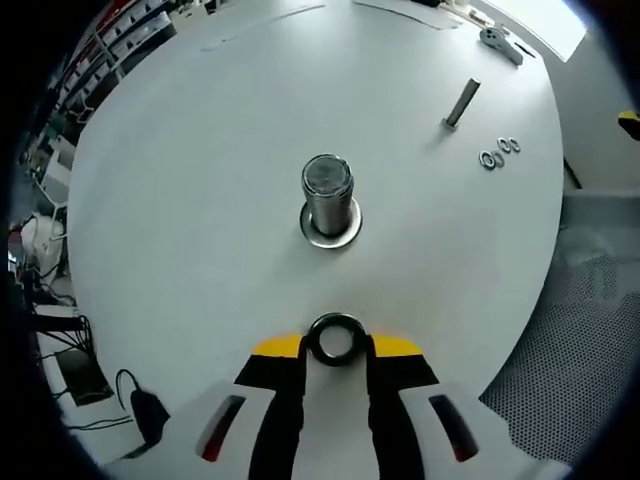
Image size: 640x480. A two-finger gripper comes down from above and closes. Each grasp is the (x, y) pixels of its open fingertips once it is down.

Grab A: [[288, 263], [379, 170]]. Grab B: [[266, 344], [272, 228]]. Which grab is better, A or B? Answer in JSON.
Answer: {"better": "A", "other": "misses"}

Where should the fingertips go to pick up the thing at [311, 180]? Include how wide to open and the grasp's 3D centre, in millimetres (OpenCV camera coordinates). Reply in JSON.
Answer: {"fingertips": [[288, 209], [370, 200]], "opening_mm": 41, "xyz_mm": [-1, -18, 101]}

